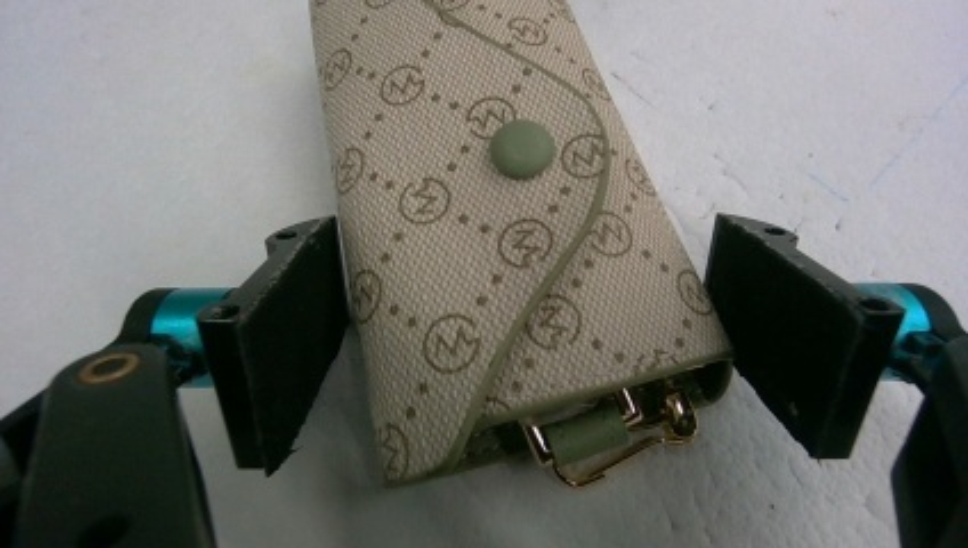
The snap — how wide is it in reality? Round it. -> 1 centimetre
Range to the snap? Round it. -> 7 centimetres
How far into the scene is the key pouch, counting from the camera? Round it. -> 7 centimetres
